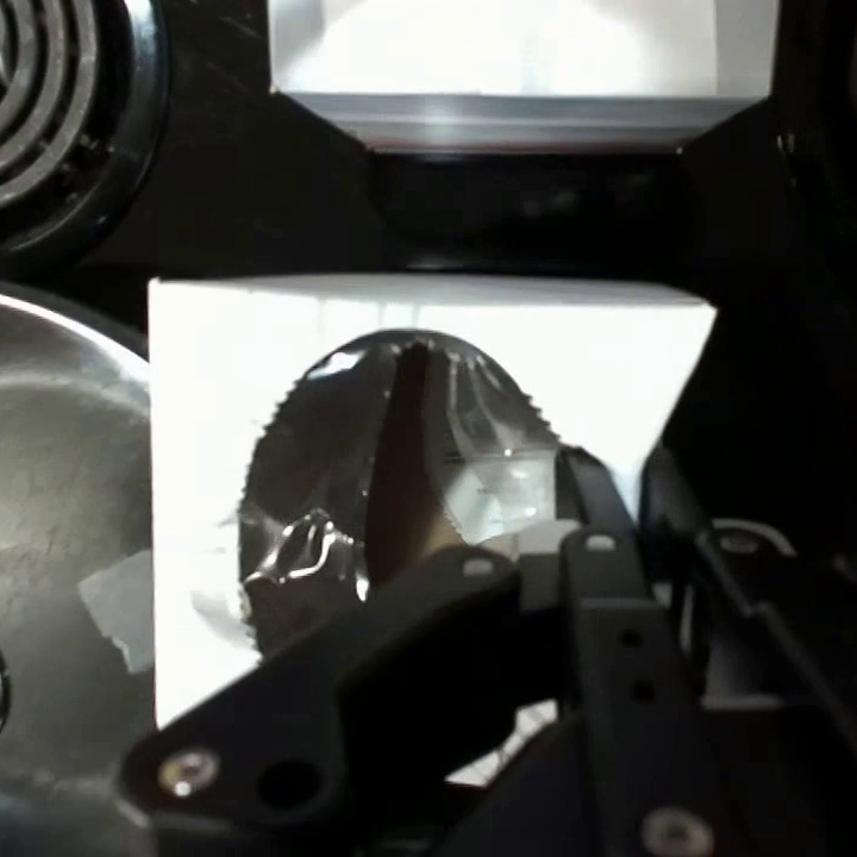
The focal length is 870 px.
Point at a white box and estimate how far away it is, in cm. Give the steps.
Location: (439, 75)
Opposite edges: (273, 76), (770, 76)
Span in the image = 770 - 273 = 497 px
True span ≈ 12.0 cm
Depth = focal length * true span / span in the image = 870 * 12.0 / 497 = 21.0 cm
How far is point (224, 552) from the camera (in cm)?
17.7
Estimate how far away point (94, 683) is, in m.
0.38
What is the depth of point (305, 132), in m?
0.34
